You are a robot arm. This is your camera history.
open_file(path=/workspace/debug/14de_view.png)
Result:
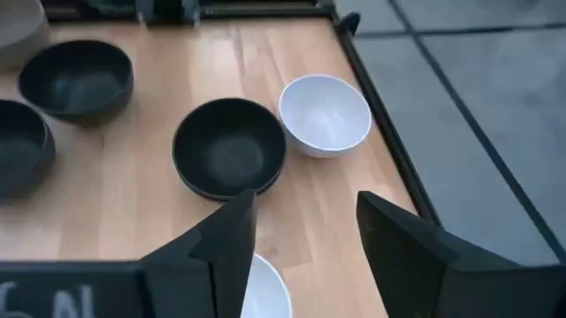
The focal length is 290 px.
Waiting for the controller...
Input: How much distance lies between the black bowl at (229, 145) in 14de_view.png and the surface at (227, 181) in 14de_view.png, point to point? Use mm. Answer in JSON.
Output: {"estimate_mm": 62}
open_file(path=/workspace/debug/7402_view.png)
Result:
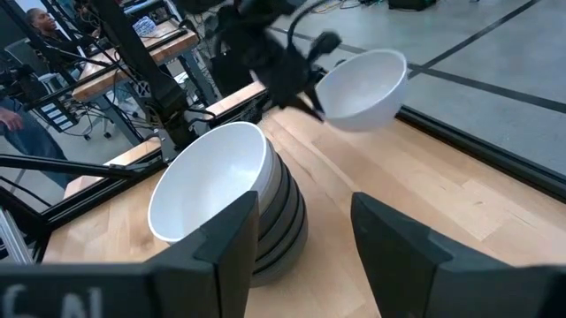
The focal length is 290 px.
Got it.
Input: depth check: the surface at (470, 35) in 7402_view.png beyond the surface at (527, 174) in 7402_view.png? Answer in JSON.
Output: {"estimate": true}
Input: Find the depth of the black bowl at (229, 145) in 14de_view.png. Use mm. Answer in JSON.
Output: {"estimate_mm": 441}
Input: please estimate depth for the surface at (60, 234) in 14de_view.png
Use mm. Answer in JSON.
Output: {"estimate_mm": 378}
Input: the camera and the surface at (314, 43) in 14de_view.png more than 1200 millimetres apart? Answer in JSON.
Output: {"estimate": false}
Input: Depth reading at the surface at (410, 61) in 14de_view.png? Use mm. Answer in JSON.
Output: {"estimate_mm": 2113}
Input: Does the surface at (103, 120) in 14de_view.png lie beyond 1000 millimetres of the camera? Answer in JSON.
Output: {"estimate": false}
